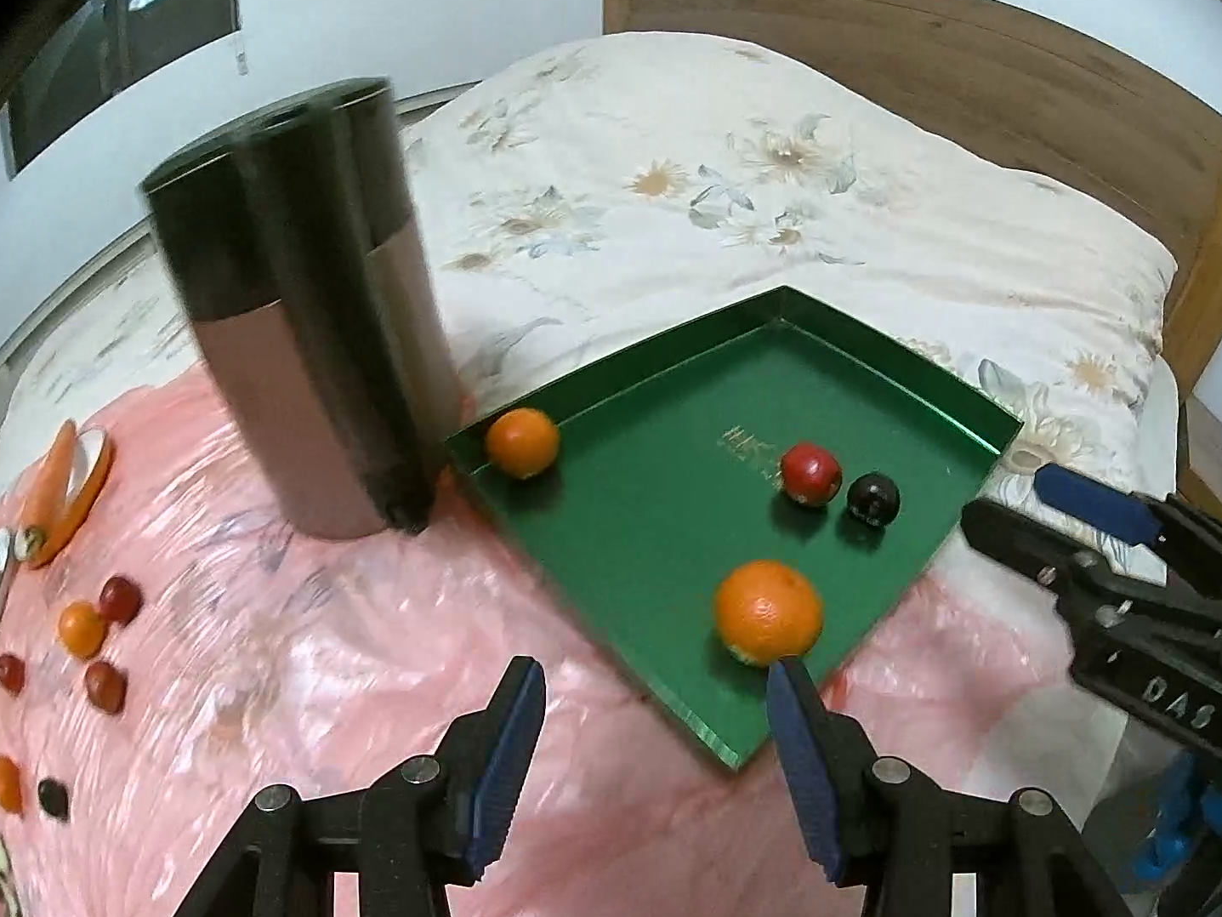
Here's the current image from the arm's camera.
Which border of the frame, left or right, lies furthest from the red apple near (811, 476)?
left

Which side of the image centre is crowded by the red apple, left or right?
right

